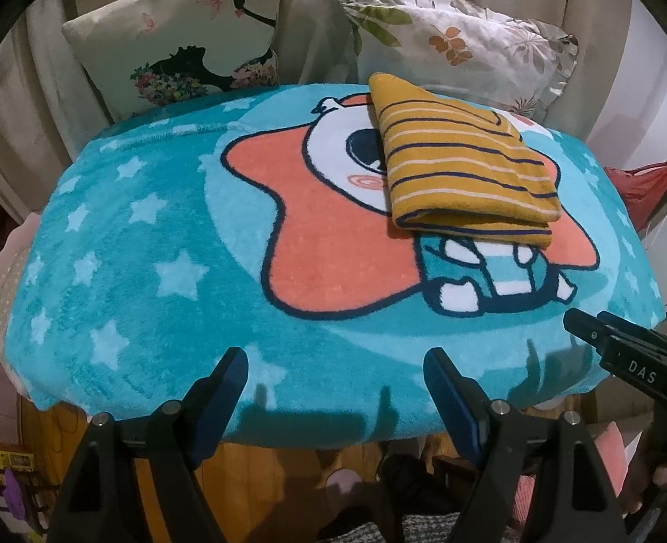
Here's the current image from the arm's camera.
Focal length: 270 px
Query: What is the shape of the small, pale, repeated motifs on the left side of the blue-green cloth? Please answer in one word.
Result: Star
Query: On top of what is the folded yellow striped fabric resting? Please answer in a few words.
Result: On the teal blanket
Query: Estimate how far from the lens the teal star-print blanket seen at <131, 254> is. In m, please. Tell me briefly.
Result: Approximately 0.235m.
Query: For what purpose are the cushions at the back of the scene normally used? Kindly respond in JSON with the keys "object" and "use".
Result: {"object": "cushion", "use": "supporting the head or back when resting"}
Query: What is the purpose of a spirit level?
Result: A spirit level is used to check whether a surface is perfectly horizontal or vertical.
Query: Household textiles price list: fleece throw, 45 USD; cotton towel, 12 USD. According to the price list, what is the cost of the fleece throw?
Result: The fleece throw costs 45 USD.
Query: What is the distance between the spot at pixel <236, 372> and the spot at pixel <499, 393>, measured point to point (m)? Tell me briefly.
Result: Around 0.206m.
